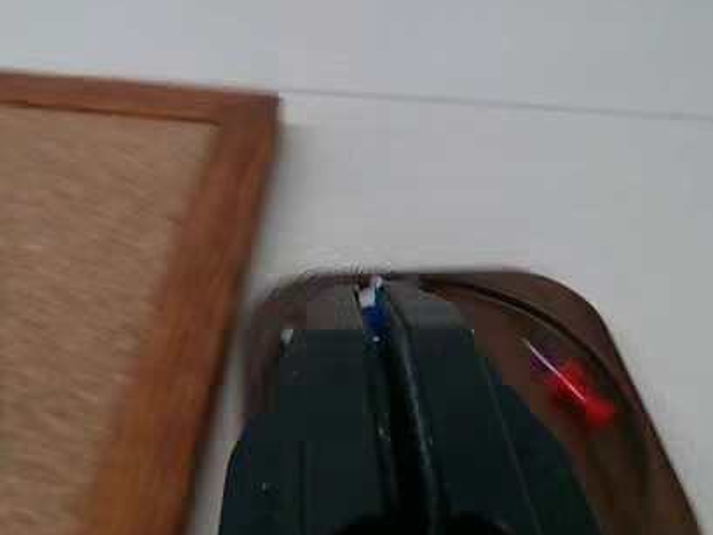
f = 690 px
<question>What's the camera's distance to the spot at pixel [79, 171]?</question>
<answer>About 19.6 centimetres from the camera.</answer>
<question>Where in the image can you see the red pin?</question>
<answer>[569, 386]</answer>
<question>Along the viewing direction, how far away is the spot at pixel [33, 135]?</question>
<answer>I'd say 20.7 centimetres.</answer>
